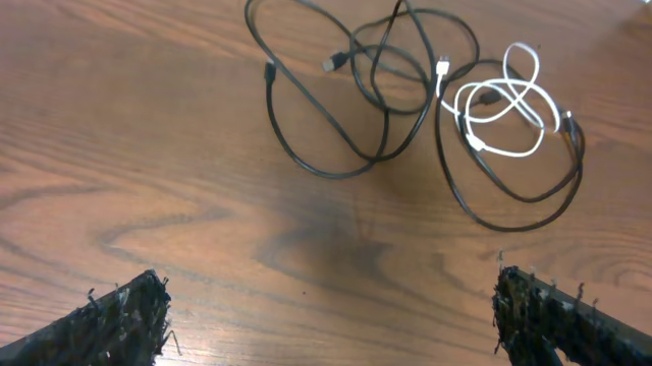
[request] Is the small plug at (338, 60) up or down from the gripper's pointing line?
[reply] Up.
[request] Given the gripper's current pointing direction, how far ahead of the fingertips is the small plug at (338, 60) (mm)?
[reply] About 352 mm.
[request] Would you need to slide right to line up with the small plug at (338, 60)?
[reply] Yes.
